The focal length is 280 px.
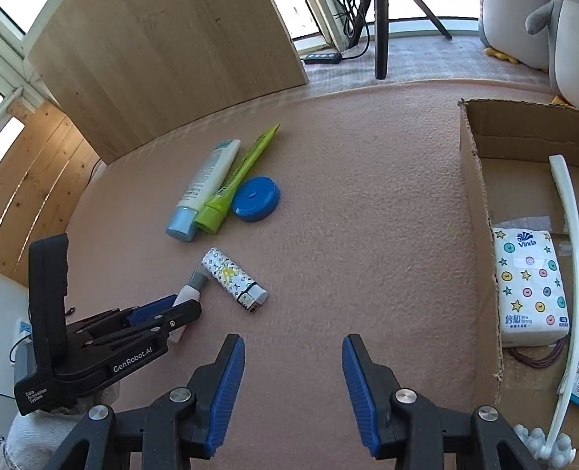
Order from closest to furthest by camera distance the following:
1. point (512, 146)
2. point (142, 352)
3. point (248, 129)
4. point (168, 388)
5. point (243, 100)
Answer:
point (142, 352), point (512, 146), point (168, 388), point (248, 129), point (243, 100)

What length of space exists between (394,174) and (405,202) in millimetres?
32

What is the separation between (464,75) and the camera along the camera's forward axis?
10.56 inches

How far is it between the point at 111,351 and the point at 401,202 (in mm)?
233

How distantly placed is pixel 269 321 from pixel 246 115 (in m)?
0.305

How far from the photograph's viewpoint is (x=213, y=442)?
59mm

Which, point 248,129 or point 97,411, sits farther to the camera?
point 248,129

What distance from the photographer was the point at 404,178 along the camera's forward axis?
0.226m

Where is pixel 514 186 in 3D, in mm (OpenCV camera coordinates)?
(179, -45, 173)

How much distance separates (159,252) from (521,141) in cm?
38.8

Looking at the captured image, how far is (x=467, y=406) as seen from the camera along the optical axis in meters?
0.124

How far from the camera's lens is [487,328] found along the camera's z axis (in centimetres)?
11.5

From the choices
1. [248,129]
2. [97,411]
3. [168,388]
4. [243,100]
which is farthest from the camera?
[243,100]

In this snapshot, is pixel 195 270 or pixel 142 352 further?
pixel 195 270

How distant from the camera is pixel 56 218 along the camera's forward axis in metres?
0.523

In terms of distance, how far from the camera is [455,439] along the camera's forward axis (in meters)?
0.054

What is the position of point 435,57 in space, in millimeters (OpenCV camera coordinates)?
(203, -260, 307)

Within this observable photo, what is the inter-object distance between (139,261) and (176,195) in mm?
100

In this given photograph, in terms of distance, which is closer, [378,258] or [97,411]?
[97,411]

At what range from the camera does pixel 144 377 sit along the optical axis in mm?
232

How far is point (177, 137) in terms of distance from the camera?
45.4 cm

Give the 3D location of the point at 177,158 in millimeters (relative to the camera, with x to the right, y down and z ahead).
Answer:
(-175, -123, 411)

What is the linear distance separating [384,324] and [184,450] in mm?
150
